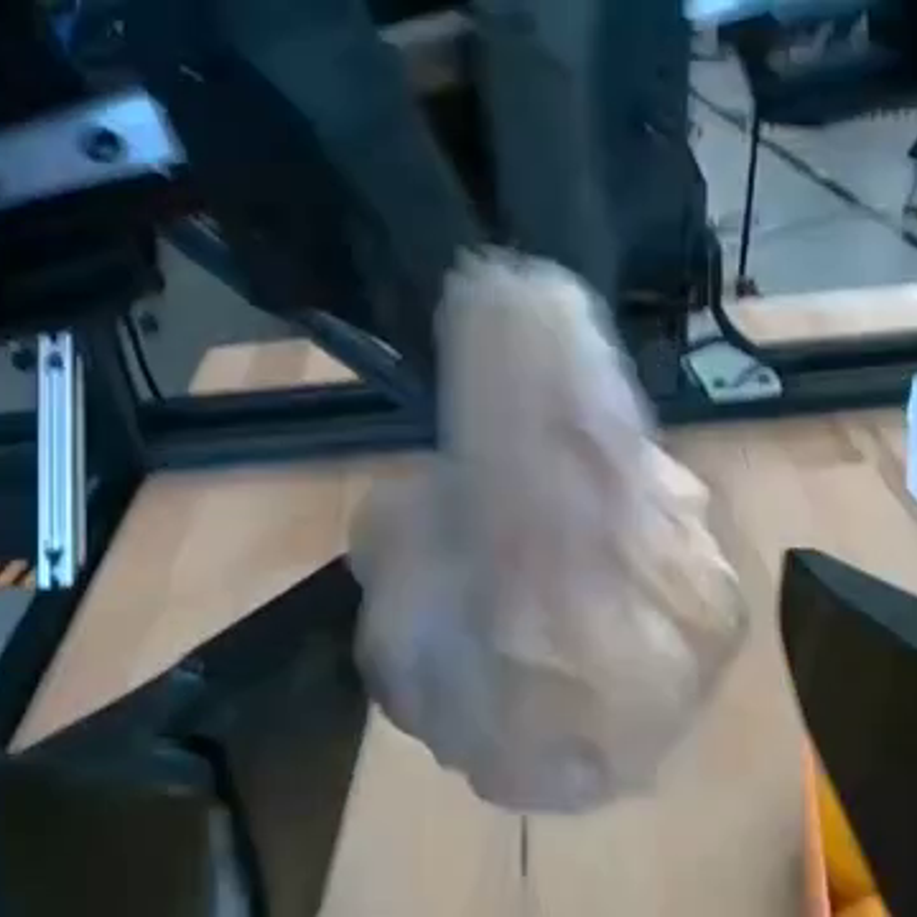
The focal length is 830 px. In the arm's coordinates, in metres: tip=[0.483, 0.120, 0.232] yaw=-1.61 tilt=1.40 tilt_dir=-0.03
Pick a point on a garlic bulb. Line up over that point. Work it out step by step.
Garlic bulb: pixel (546, 574)
Where the gripper would land: (574, 598)
Error right in the picture ≈ -0.004 m
Error up in the picture ≈ -0.015 m, after correcting for the viewing angle (in raw pixels, the point is above the landing spot)
Picture right, in the arm's axes = (cos(yaw), sin(yaw)) = (cos(-1.61), sin(-1.61)) = (-0.039, -0.999)
Picture up, in the arm's axes = (-sin(yaw), cos(yaw)) = (0.999, -0.039)
Move = error right × picture right + error up × picture up = -0.004 × (-0.039, -0.999) + (-0.015) × (0.999, -0.039) = (-0.015, 0.005) m
Goal = tip + move = (0.483, 0.120) + (-0.015, 0.005) = (0.468, 0.125) m
Length of the move = √((-0.015)² + 0.005²) = 0.016 m
Lined up already (within 0.02 m)? 0.016 < 0.02, so yes
